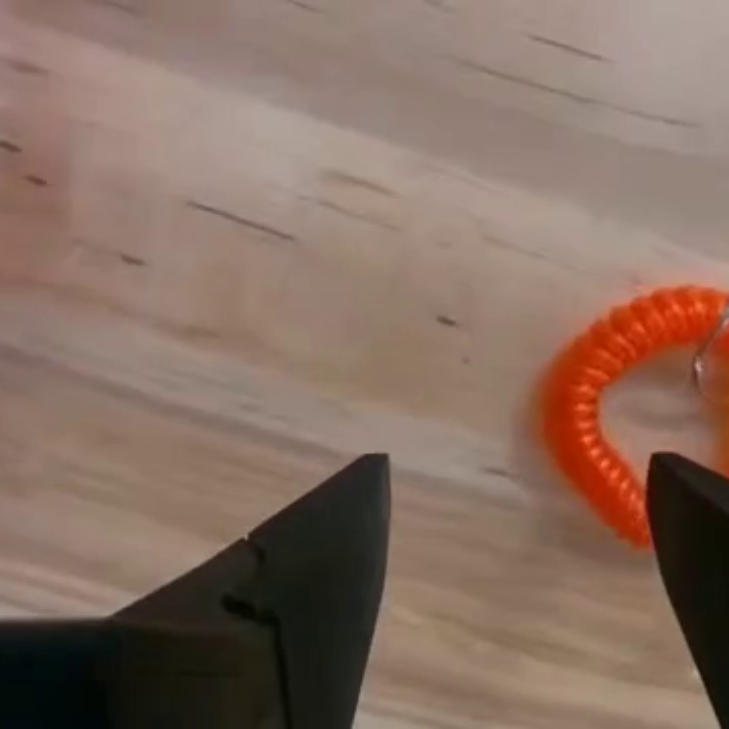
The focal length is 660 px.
Should the TCP slide left or right to align with the orange spring keychain located at (683, 406)?
Right
What's the approach distance from the fingertips to the orange spring keychain located at (683, 406)?
Approx. 3.0 centimetres
